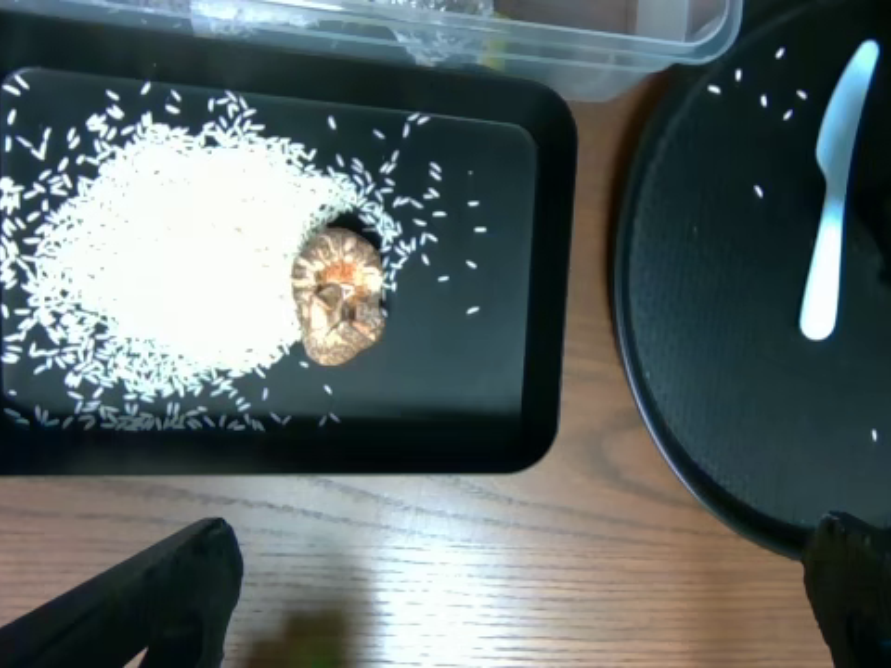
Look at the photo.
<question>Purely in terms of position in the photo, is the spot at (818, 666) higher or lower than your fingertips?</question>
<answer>Lower.</answer>
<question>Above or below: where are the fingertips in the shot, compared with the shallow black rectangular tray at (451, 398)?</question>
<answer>Below.</answer>
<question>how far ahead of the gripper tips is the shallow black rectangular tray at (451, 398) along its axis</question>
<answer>0.205 m forward.</answer>
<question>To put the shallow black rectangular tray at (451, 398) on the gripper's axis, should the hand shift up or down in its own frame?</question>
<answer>Down.</answer>
